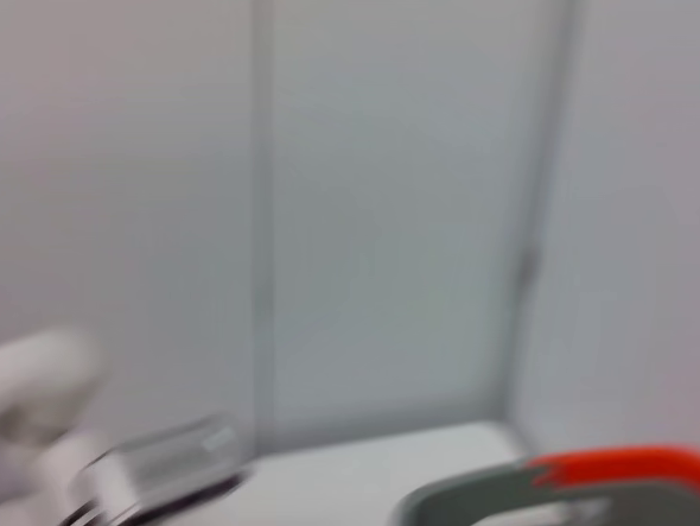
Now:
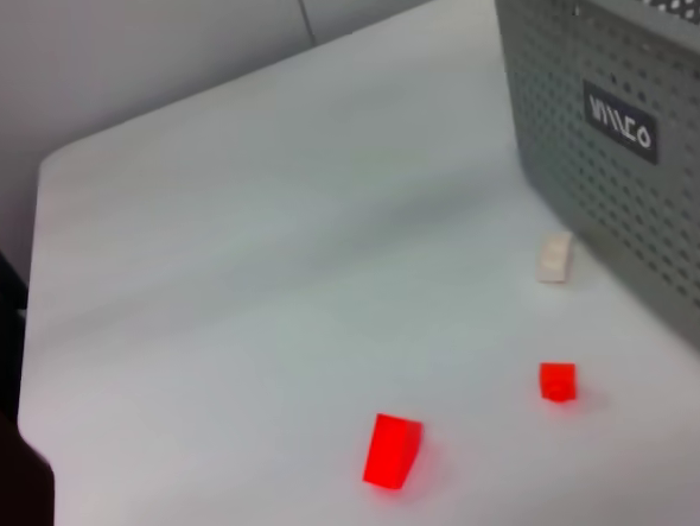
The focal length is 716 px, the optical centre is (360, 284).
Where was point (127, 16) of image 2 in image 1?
[132, 394]
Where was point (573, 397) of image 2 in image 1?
out of view
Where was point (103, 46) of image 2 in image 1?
[102, 412]
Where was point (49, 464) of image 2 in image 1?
out of view
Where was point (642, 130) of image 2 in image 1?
out of view
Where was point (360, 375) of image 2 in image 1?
out of view
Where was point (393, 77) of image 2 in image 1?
[345, 520]
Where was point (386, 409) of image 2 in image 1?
out of view
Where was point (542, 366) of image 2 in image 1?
out of view
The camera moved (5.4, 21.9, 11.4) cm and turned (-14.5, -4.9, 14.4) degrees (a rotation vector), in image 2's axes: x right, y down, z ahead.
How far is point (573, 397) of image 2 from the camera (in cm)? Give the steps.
Same point in image 1: out of view, so can't triangulate
Estimated depth ~ 33.7 cm
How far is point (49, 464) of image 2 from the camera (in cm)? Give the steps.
Same point in image 1: out of view, so can't triangulate
Estimated depth ~ 40.4 cm
